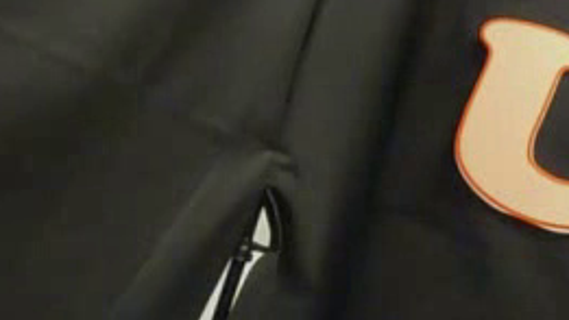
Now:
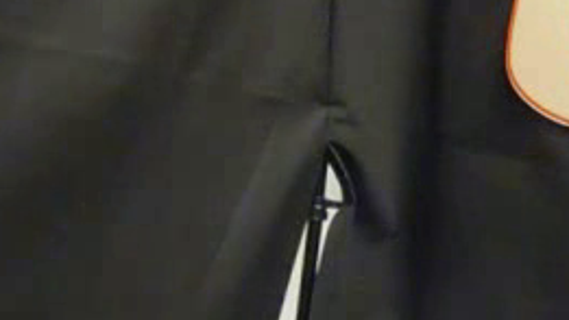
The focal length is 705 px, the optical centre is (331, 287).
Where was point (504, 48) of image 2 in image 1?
[457, 125]
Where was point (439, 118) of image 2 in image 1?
[379, 182]
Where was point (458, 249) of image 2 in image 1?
[368, 310]
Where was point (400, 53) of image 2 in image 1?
[356, 110]
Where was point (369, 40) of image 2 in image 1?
[330, 92]
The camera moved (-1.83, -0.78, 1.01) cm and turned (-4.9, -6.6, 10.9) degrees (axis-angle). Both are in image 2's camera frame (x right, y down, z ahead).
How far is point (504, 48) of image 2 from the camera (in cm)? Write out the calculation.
In image 1: (457, 125)
Lens distortion: too large to triangulate
Depth: about 117.4 cm
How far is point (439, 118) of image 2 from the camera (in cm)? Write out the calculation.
In image 1: (379, 182)
Lens distortion: too large to triangulate
Depth: about 129.7 cm
